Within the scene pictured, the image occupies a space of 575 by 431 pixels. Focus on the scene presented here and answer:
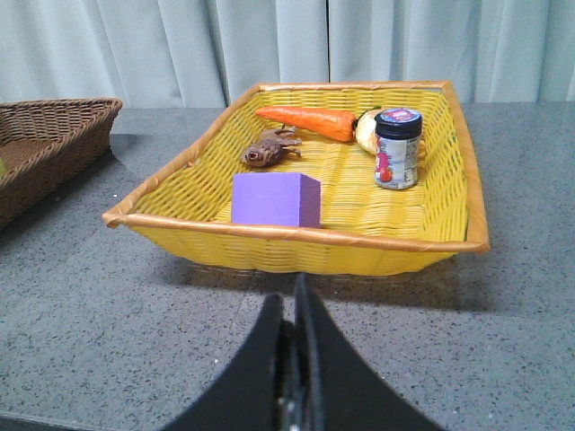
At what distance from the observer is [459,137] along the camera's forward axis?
0.445 m

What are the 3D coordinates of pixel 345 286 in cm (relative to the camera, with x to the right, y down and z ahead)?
(5.1, 6.9, 37.4)

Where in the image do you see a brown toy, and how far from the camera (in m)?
(268, 149), 0.548 m

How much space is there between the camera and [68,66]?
2.852 feet

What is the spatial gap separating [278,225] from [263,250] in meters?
0.030

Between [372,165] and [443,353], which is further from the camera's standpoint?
[372,165]

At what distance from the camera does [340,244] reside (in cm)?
31.3

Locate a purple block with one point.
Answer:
(274, 200)

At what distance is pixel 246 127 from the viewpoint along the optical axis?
597 millimetres

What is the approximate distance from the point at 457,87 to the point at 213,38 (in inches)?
16.78

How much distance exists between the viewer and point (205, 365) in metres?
0.315

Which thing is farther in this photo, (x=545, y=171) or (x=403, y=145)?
(x=545, y=171)

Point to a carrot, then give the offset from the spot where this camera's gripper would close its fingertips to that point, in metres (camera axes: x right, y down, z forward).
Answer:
(307,122), offset (0.028, -0.144, 0.485)

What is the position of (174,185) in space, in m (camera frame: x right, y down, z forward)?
(-0.111, -0.020, 0.446)

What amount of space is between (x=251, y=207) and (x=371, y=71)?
501 millimetres

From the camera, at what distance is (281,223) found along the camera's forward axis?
0.340 metres

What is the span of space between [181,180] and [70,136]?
0.196 meters

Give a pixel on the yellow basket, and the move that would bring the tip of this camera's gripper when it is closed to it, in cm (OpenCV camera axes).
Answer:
[296, 235], offset (0.6, -1.0, 20.0)

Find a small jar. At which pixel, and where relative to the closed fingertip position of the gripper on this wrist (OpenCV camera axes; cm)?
[397, 148], offset (11.5, -9.1, 34.6)

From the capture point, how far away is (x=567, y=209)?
1.466 ft

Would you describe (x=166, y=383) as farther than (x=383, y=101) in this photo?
No

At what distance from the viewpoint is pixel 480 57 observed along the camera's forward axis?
716mm
